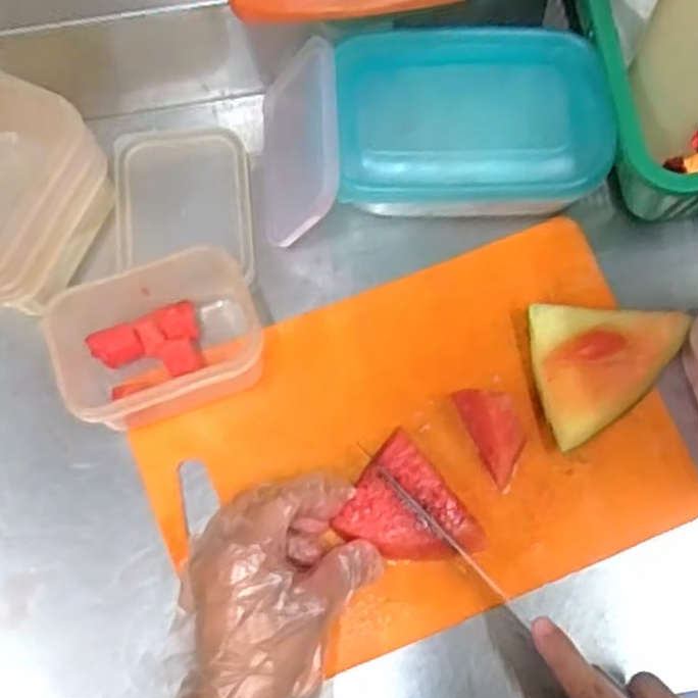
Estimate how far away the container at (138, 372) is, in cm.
45.7
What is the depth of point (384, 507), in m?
0.441
